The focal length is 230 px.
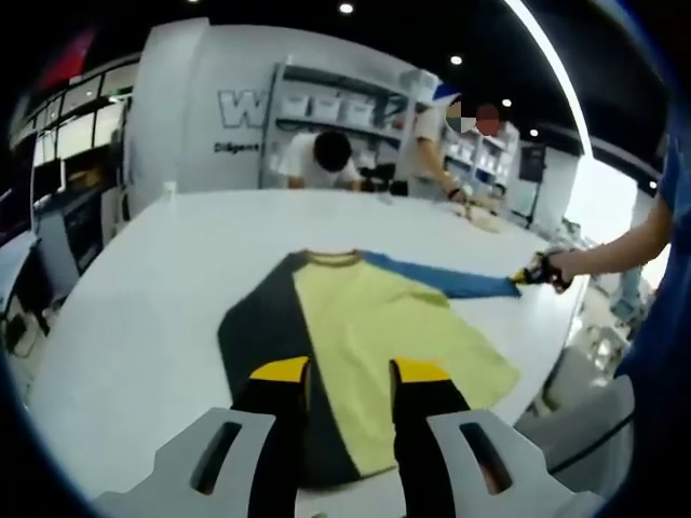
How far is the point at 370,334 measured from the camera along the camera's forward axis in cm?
32.6

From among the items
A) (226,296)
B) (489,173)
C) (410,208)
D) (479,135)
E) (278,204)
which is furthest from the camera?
(489,173)

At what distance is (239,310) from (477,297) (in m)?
0.491

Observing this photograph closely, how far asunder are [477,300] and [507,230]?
1.200 m

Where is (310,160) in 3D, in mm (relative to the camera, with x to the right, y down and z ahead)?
(-238, -590, 1249)

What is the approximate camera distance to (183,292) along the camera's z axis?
1.051 feet

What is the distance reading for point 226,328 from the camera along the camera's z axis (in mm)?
282

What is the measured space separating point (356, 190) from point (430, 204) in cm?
49.5

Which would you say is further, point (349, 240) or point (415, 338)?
point (349, 240)

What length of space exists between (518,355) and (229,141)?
2943 millimetres

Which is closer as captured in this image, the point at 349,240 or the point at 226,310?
the point at 226,310

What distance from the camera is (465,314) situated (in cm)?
40.4

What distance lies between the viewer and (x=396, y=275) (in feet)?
1.616

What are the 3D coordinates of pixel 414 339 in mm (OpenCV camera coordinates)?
(97, 121, 328)

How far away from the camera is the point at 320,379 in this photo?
24.4 centimetres

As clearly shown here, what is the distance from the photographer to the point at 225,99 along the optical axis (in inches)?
72.46

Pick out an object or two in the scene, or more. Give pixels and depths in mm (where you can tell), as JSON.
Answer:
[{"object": "dark panel", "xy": [259, 324], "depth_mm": 302}, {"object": "white table", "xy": [140, 313]}, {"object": "blue sleeve", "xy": [443, 277], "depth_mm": 516}, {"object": "yellow garment", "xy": [378, 324], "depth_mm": 348}]

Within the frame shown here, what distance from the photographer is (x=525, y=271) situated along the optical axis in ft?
1.634
